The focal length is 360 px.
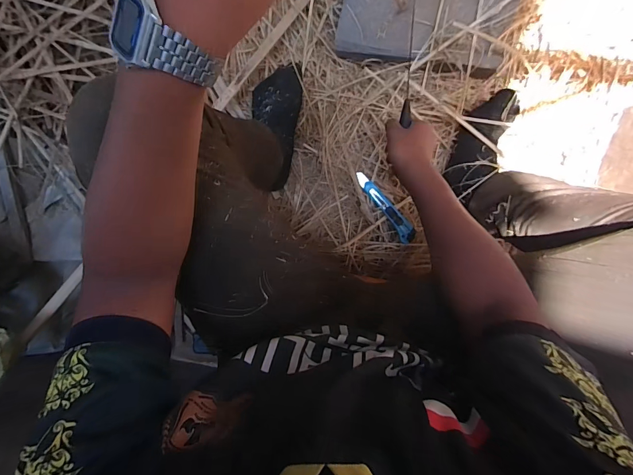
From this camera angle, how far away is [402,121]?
585 millimetres

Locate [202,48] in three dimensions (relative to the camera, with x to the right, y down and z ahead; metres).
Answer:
(-0.057, -0.094, 0.172)

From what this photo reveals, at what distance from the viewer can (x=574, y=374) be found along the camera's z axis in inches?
11.41

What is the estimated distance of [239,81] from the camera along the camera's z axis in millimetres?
666

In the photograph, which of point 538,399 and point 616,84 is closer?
point 538,399

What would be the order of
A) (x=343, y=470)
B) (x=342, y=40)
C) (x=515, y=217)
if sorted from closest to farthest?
(x=343, y=470) < (x=515, y=217) < (x=342, y=40)

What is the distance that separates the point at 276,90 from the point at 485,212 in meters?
0.444

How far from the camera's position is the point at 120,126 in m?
0.206

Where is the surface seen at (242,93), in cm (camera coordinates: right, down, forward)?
(-15.9, -30.5, 74.3)

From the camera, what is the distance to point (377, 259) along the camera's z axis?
74.2 cm

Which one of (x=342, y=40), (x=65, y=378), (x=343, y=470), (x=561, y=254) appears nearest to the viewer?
(x=343, y=470)

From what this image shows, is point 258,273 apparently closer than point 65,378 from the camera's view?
No

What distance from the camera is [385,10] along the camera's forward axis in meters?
0.627

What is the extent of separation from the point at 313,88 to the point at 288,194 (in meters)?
0.221

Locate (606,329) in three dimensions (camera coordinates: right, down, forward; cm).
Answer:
(27.8, 8.9, 37.7)

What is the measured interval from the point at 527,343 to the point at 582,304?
0.125 m

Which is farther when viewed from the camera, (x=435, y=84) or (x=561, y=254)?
(x=435, y=84)

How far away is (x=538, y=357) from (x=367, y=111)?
52.9cm

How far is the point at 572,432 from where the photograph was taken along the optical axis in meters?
0.236

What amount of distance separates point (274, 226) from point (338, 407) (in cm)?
20.8

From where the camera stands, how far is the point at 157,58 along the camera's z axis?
6.63 inches

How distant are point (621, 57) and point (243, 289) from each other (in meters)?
0.772

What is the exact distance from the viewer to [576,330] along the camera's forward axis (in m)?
0.391
